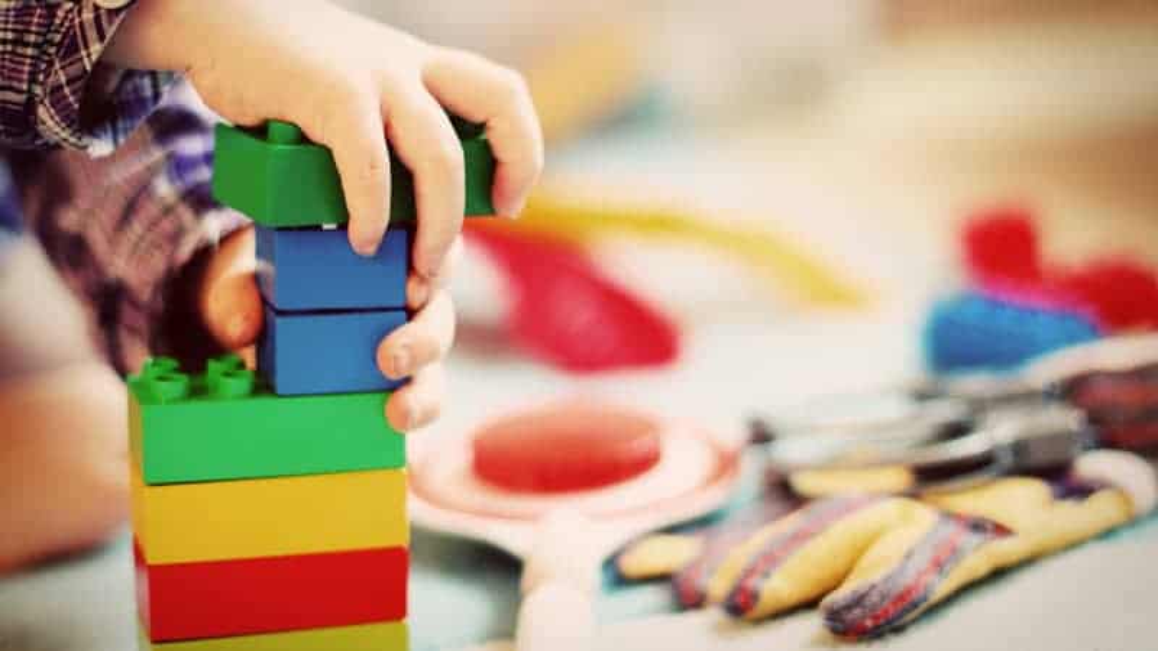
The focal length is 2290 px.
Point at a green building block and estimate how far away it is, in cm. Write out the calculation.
Location: (314, 183)
Opposite edges: (213, 174), (491, 180)
Size in pixels = √((491 - 213)² + (180 - 174)²) = 278 px
True size ≈ 6.2 cm
Depth = focal length · true size / size in pixels = 2290 · 6.2 / 278 = 51.1 cm
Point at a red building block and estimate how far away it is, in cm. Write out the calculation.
Location: (269, 593)
Opposite edges: (139, 602), (406, 585)
Size in pixels = √((406 - 139)² + (602 - 585)²) = 268 px
True size ≈ 6.2 cm
Depth = focal length · true size / size in pixels = 2290 · 6.2 / 268 = 53.0 cm
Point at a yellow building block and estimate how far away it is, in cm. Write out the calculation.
Location: (271, 515)
Opposite edges: (135, 524), (404, 509)
Size in pixels = √((404 - 135)² + (524 - 509)²) = 269 px
True size ≈ 6.2 cm
Depth = focal length · true size / size in pixels = 2290 · 6.2 / 269 = 52.8 cm
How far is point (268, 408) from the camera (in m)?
0.521
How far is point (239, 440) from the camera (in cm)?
52.1
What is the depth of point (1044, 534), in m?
0.612
